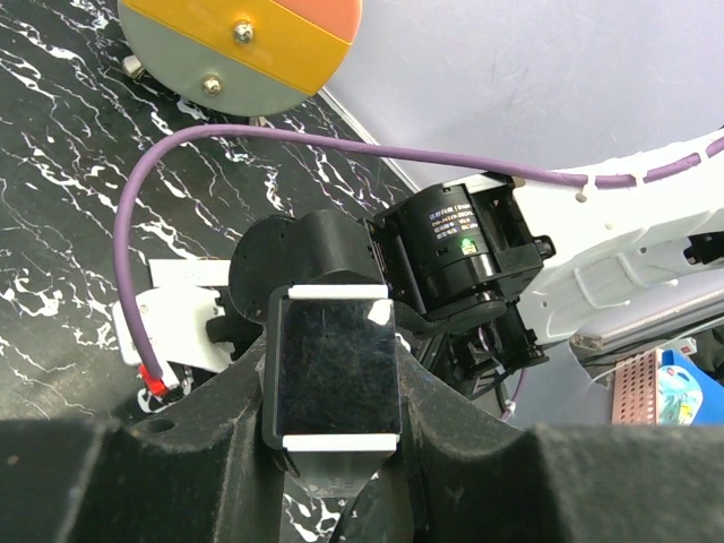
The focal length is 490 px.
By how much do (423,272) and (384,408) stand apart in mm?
205

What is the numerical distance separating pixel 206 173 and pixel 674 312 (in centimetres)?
75.1

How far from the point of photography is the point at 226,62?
521 mm

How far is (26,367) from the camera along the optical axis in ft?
1.16

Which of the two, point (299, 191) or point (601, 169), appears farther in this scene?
point (299, 191)

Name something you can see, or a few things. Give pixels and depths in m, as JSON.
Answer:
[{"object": "remote", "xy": [334, 370], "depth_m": 0.083}]

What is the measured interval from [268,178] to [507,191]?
1.259 feet

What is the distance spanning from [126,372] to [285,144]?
0.38 metres

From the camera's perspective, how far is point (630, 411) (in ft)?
2.72

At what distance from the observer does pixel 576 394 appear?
822 millimetres

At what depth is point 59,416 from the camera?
35.1cm

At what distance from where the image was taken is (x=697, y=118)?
0.65 metres

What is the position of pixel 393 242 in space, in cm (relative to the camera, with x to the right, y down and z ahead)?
(1.9, -1.8, 30.3)

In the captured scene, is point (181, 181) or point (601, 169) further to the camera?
point (181, 181)

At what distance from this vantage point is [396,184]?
2.570 feet

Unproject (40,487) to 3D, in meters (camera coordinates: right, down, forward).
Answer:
(-0.021, 0.014, 0.030)

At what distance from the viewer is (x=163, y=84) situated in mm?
539

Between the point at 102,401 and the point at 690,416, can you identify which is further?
the point at 690,416
